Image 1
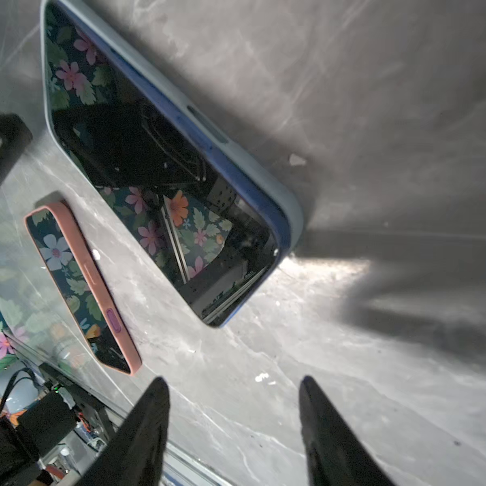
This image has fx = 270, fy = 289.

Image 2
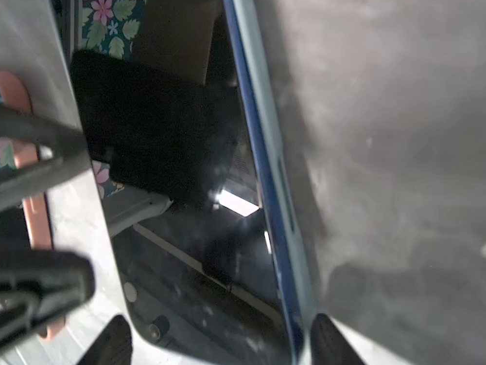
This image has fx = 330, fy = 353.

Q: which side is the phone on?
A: left
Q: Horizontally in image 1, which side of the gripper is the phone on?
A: left
